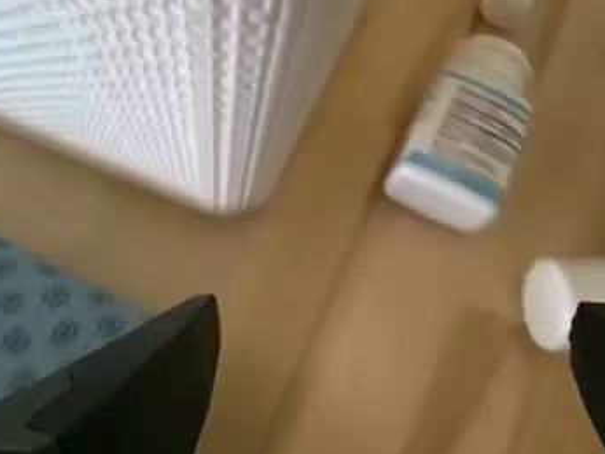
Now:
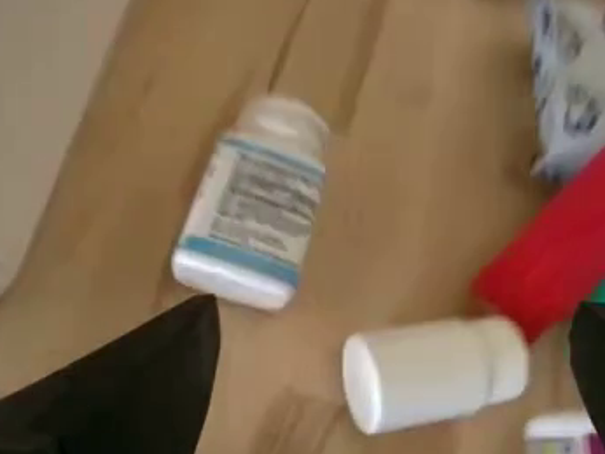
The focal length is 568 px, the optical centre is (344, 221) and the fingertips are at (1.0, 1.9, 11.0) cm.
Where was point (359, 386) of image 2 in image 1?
[544, 305]
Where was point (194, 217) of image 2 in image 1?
[416, 135]
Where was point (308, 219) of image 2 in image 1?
[515, 149]
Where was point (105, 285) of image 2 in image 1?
[325, 193]
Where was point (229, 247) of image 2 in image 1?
[448, 164]
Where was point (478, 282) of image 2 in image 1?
out of view
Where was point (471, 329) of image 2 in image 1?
out of view
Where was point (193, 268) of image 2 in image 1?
[413, 180]
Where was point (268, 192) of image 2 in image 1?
[482, 122]
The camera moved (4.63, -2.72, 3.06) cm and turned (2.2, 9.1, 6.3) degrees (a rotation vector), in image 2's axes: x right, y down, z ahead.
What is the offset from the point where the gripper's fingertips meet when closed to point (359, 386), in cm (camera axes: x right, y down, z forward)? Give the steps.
Match in image 1: (544, 305)
Lens distortion: small
With the camera's turn undone = (544, 305) rotated by (-2.2, -9.1, -6.3) degrees = (457, 306)
Parallax in x = 457 − 359 = 98 px
Pixels from centre = 457 − 344 = 113 px
Depth = (focal length × move right − pixels from centre × move ahead) / parallax = (568 × 4.63 − 113 × 3.06) / 98 = (2629.84 − 345.78) / 98 = 2284.06 / 98 = 23.3 cm
Right of the camera = (x − centre x) × depth / focal length = (359 − 344) × 23.3 / 568 = 0.6 cm
Down from the camera = (y − centre y) × depth / focal length = (386 − 221) × 23.3 / 568 = 6.8 cm
Offset = (right, down, depth) − fingertips = (0.6, 6.8, 23.3) − (1.0, 1.9, 11.0) = (-0.4, 4.9, 12.3) cm
Would the fingertips close on that exact spot? no
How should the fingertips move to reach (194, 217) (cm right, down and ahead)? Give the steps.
Match in image 1: (416, 135)
Lens distortion: small
With the camera's turn undone = (416, 135) rotated by (-2.2, -9.1, -6.3) degrees = (317, 155)
Parallax in x = 317 − 194 = 123 px
Pixels from centre = 317 − 344 = -27 px
Depth = (focal length × move right − pixels from centre × move ahead) / parallax = (568 × 4.63 − (-27) × 3.06) / 123 = (2629.84 − (-82.62)) / 123 = 2712.46 / 123 = 22.1 cm
Right of the camera = (x − centre x) × depth / focal length = (194 − 344) × 22.1 / 568 = -5.8 cm
Down from the camera = (y − centre y) × depth / focal length = (217 − 221) × 22.1 / 568 = -0.2 cm
Offset = (right, down, depth) − fingertips = (-5.8, -0.2, 22.1) − (1.0, 1.9, 11.0) = (-6.8, -2.1, 11.1) cm
Would the fingertips close on that exact spot? no
